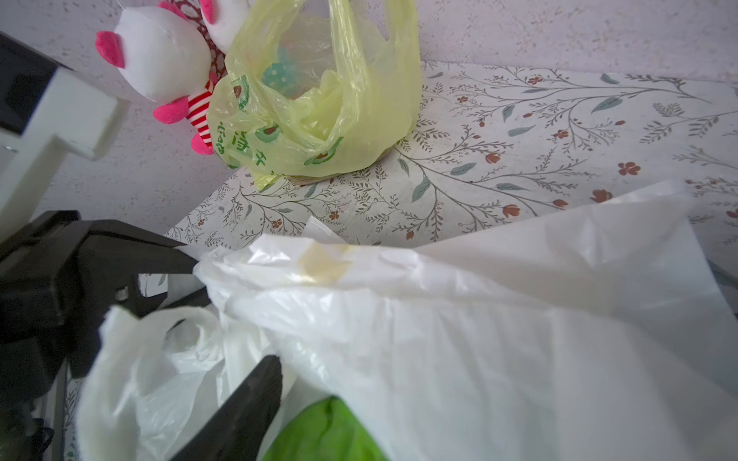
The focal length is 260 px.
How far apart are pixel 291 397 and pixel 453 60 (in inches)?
21.72

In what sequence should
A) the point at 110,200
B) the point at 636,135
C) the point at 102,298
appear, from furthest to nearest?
the point at 110,200 → the point at 636,135 → the point at 102,298

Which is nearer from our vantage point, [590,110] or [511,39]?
[590,110]

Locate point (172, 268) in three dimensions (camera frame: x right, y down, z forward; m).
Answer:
(-0.107, 0.022, 0.142)

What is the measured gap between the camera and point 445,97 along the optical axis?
397 millimetres

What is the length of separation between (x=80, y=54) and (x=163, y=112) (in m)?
0.116

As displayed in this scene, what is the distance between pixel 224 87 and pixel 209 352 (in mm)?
330

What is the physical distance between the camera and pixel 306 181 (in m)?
0.379

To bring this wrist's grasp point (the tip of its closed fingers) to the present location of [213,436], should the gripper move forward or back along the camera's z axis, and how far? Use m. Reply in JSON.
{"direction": "back", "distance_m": 0.039}

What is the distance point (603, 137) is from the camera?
0.270 metres

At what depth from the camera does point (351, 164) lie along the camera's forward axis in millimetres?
309

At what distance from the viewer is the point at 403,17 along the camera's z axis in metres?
0.255

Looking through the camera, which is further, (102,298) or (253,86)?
(253,86)

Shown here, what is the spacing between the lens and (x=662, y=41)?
293 millimetres

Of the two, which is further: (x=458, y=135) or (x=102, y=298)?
(x=458, y=135)

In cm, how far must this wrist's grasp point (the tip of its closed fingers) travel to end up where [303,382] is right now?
2.4

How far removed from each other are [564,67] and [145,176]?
694 mm

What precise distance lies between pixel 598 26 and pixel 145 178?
0.713m

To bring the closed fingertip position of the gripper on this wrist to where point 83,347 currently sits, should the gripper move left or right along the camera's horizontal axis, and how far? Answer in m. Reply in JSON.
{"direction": "left", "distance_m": 0.129}

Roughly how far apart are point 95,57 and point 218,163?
20.8cm

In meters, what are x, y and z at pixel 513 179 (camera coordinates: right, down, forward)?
(0.160, -0.046, 0.278)

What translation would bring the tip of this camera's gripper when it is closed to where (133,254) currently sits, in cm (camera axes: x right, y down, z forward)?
(-11.5, -3.7, 3.1)

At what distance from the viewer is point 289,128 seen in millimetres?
287

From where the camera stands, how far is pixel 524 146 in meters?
0.298

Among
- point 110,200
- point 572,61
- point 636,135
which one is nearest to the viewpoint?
point 636,135

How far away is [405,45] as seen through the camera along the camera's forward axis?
27.7 centimetres

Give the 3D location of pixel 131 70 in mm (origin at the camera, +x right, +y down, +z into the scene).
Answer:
(-307, -189, 337)
